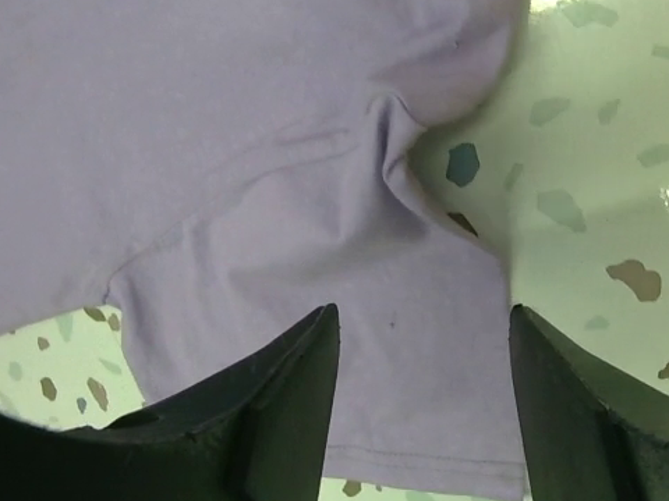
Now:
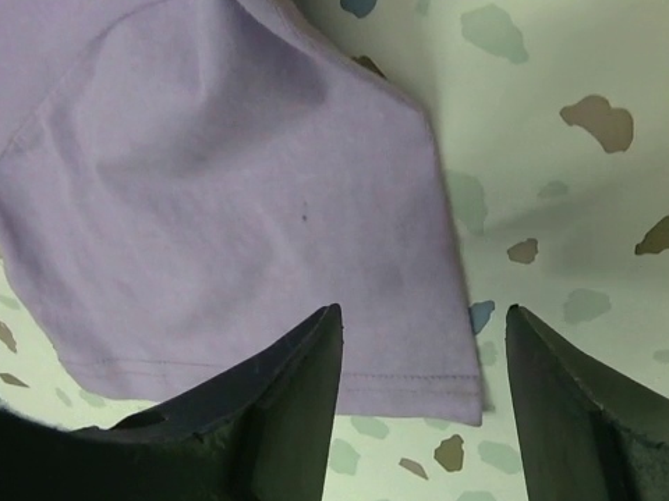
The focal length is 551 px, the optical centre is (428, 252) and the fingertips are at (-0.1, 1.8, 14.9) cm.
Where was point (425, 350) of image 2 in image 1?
[480, 439]
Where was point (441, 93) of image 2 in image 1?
[516, 246]
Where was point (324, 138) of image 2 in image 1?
[417, 267]
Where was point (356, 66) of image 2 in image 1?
[451, 219]
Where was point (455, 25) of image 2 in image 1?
[532, 200]
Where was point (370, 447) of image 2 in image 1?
out of view
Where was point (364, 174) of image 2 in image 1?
[447, 297]
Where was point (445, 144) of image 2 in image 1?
[514, 282]
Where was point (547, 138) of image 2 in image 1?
[594, 286]
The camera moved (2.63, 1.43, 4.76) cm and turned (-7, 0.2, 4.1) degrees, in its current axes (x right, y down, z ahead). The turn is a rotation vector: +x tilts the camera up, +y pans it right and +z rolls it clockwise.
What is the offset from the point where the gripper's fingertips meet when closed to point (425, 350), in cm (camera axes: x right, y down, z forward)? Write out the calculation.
In image 1: (480, 439)
Lens distortion: small
With the camera's turn undone = (480, 439) rotated by (7, -0.2, -4.1) degrees = (487, 363)
Shift in x = 487 − 425 = 62 px
Pixels from centre = 487 − 428 = 59 px
Depth = (focal length × move right − pixels from centre × move ahead) / shift = (551 × 2.63 − 59 × 4.76) / 62 = (1449.13 − 280.84) / 62 = 1168.29 / 62 = 18.8 cm
Right of the camera = (x − centre x) × depth / focal length = (425 − 428) × 18.8 / 551 = -0.1 cm
Down from the camera = (y − centre y) × depth / focal length = (350 − 252) × 18.8 / 551 = 3.3 cm
From the fingertips = (right, down, depth) − fingertips = (-0.1, 3.3, 18.8) − (-0.1, 1.8, 14.9) = (0.0, 1.5, 3.9) cm
Between the fingers? no
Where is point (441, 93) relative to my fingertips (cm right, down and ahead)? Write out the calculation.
In image 1: (516, 246)
Lens distortion: small
With the camera's turn undone = (516, 246) rotated by (7, -0.2, -4.1) degrees = (512, 172)
Shift in y = 172 − 93 = 79 px
Pixels from centre = 172 − 252 = -80 px
Depth = (focal length × move down − pixels from centre × move ahead) / shift = (551 × 1.43 − (-80) × 4.76) / 79 = (787.93 − (-380.8)) / 79 = 1168.73 / 79 = 14.8 cm
Right of the camera = (x − centre x) × depth / focal length = (441 − 428) × 14.8 / 551 = 0.3 cm
Down from the camera = (y − centre y) × depth / focal length = (93 − 252) × 14.8 / 551 = -4.3 cm
From the fingertips = (right, down, depth) − fingertips = (0.3, -4.3, 14.8) − (-0.1, 1.8, 14.9) = (0.4, -6.1, -0.1) cm
Between the fingers? no
